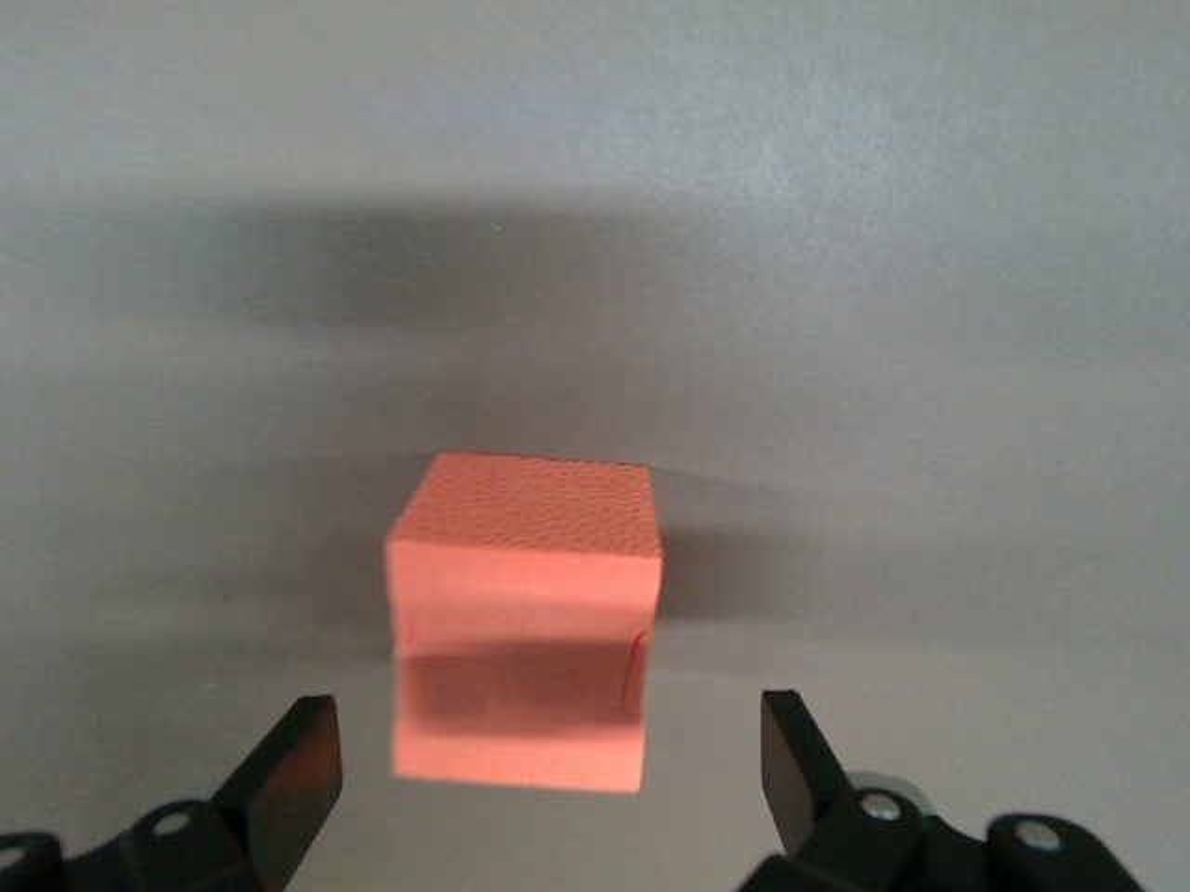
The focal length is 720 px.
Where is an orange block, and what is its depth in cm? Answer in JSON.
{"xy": [523, 558], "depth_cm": 16.0}
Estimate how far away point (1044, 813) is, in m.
0.25
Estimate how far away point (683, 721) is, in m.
0.23
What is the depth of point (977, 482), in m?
0.21
